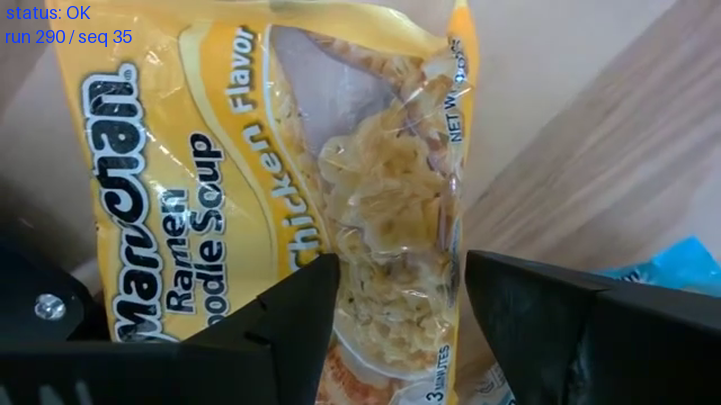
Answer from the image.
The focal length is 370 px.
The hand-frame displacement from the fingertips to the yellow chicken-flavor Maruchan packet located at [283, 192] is 3.1 cm left, 2.6 cm up and 0.6 cm back.
